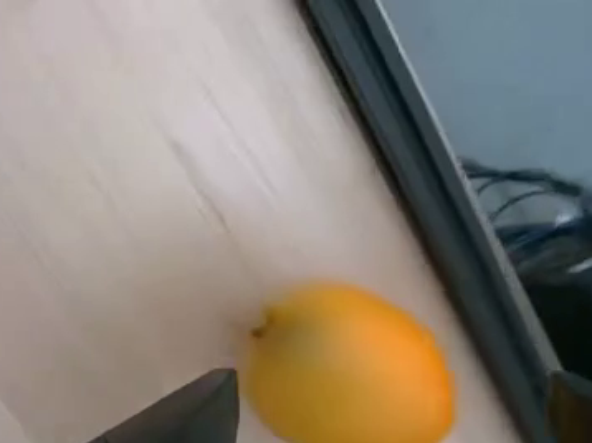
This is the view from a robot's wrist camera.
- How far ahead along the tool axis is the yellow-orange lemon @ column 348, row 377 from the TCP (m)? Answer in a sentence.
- Depth-wise, along the approach, the yellow-orange lemon @ column 348, row 377 lies in front of the fingers by 0.044 m.
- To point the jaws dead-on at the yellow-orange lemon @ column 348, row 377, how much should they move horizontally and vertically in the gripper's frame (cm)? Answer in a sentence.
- The sideways and vertical offset from the gripper's axis to the yellow-orange lemon @ column 348, row 377 is 1.1 cm left and 2.1 cm down.
